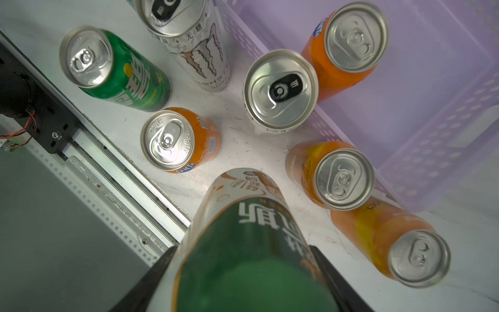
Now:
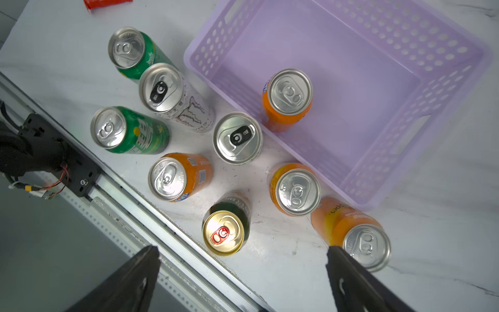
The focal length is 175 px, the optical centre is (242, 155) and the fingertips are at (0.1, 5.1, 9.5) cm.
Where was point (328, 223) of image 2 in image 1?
[365, 222]
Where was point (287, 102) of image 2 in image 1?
[350, 52]
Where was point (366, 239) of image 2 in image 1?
[419, 248]
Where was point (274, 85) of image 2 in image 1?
[335, 25]
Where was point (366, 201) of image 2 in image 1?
[416, 199]
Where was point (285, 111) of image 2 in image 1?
[344, 65]
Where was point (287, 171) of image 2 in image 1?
[333, 150]
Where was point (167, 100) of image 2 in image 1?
[179, 17]
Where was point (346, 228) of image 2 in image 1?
[395, 231]
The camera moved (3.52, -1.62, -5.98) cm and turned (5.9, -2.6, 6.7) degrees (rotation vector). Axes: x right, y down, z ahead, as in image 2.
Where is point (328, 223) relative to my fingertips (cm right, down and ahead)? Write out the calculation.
Match in image 1: (365, 222)
Lens distortion: small
With the camera's turn undone = (365, 222) rotated by (-5.9, 2.6, -6.7) degrees = (392, 230)
Disparity in x = 392 − 328 = 64 px
Pixels from centre = 392 − 242 = 150 px
Depth = (focal length × move right − pixels from centre × move ahead) ÷ disparity = (175 × 3.52 − 150 × (-5.98)) ÷ 64 = (616 − (-897)) ÷ 64 = 1513 ÷ 64 = 23.6 cm
Right of the camera ≈ 11.7 cm
Down from the camera ≈ 8.5 cm
Offset = (right, down, depth) − fingertips = (11.7, 8.5, 23.6) − (0.1, 5.1, 9.5) = (11.6, 3.4, 14.1) cm
Between the fingers? no
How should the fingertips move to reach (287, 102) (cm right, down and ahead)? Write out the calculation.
Match in image 1: (350, 52)
Lens distortion: small
With the camera's turn undone = (350, 52) rotated by (-5.9, 2.6, -6.7) degrees = (343, 61)
Disparity in x = 343 − 287 = 56 px
Pixels from centre = 343 − 242 = 101 px
Depth = (focal length × move right − pixels from centre × move ahead) ÷ disparity = (175 × 3.52 − 101 × (-5.98)) ÷ 56 = (616 − (-603.98)) ÷ 56 = 1219.98 ÷ 56 = 21.8 cm
Right of the camera ≈ 5.6 cm
Down from the camera ≈ -6.2 cm
Offset = (right, down, depth) − fingertips = (5.6, -6.2, 21.8) − (0.1, 5.1, 9.5) = (5.5, -11.3, 12.3) cm
Between the fingers? no
